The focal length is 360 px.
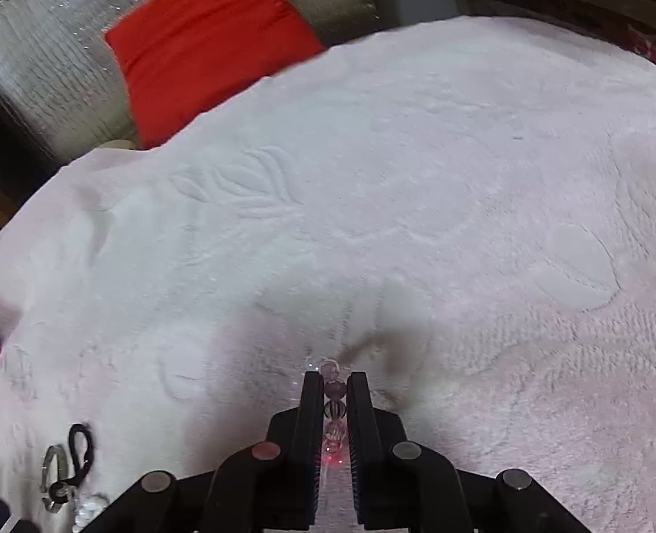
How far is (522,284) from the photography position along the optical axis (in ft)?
0.484

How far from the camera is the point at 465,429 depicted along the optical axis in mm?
122

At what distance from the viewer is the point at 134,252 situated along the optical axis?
1.018 ft

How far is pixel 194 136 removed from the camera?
0.440 m

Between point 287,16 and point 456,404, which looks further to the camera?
point 287,16

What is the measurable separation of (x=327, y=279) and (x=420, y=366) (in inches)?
2.75

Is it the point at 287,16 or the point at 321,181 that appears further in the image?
the point at 287,16

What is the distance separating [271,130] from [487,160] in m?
0.220

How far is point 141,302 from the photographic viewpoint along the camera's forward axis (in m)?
0.250

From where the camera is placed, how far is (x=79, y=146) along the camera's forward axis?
2.661 ft

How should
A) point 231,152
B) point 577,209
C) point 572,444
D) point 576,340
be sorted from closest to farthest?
point 572,444
point 576,340
point 577,209
point 231,152

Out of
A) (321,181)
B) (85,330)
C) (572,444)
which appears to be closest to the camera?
(572,444)

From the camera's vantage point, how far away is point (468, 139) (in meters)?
0.219

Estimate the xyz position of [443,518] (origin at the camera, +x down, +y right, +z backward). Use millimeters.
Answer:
(44, 20, -49)

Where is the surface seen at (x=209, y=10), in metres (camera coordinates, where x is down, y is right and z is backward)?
(-0.525, -0.238, -0.557)

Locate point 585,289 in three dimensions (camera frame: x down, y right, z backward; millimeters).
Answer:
(9, 118, -133)

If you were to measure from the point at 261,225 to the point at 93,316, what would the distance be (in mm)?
191

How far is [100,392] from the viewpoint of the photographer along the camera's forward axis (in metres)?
0.211

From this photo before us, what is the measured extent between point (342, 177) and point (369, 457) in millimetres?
200

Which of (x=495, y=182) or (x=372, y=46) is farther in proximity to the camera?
(x=372, y=46)

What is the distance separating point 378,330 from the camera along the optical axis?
0.161m

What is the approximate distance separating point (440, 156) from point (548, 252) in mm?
100

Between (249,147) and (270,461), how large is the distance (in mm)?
320
